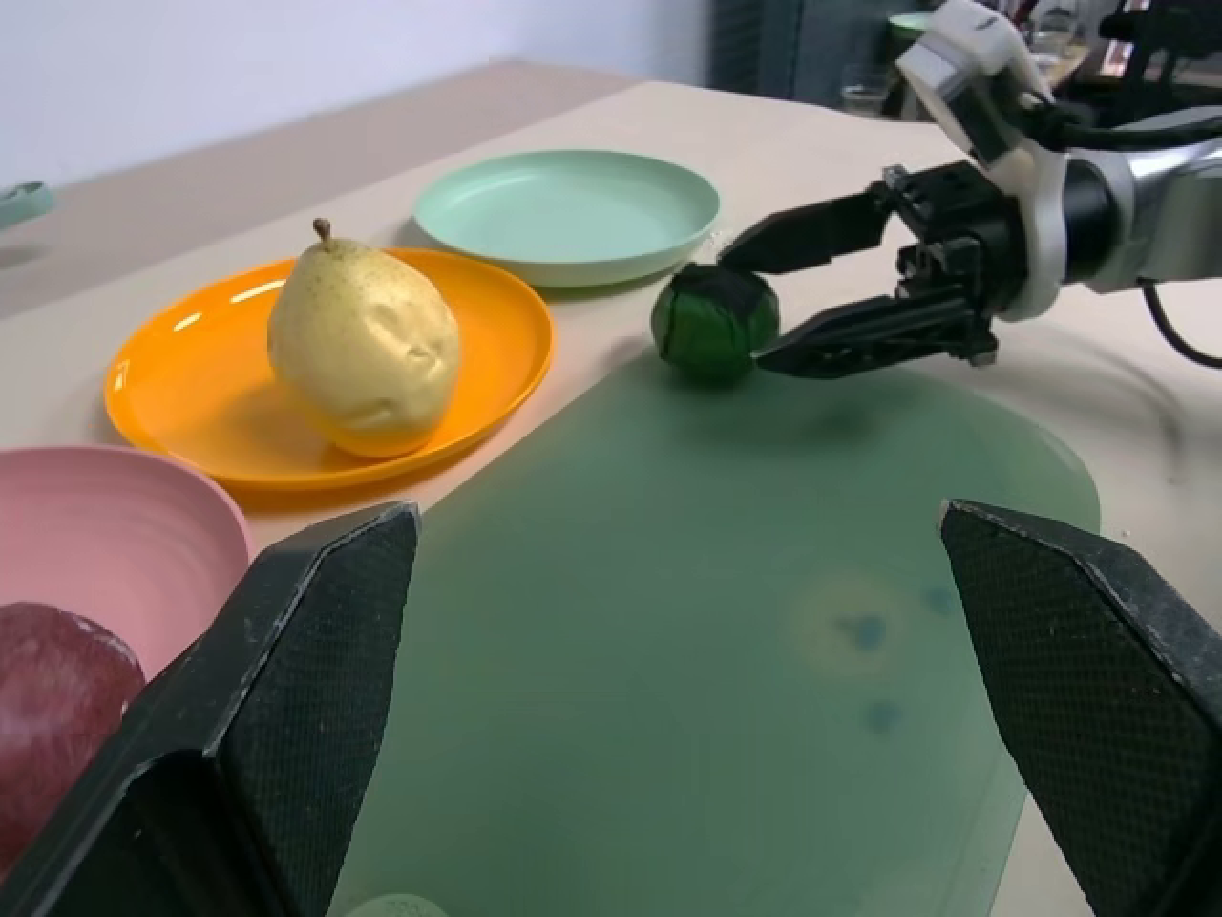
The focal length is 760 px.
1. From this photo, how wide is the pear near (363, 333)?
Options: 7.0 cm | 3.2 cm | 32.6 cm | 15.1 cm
7.0 cm
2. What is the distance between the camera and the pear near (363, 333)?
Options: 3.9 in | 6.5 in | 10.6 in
10.6 in
